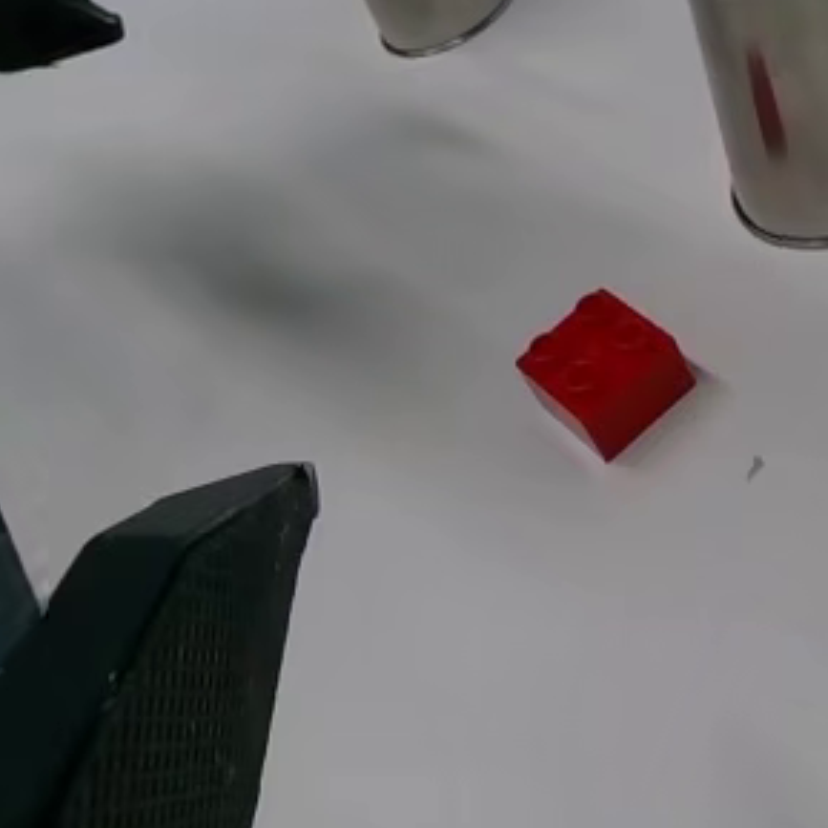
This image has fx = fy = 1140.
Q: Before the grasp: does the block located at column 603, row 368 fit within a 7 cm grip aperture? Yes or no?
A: Yes.
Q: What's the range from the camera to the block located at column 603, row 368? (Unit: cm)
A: 26.7 cm.
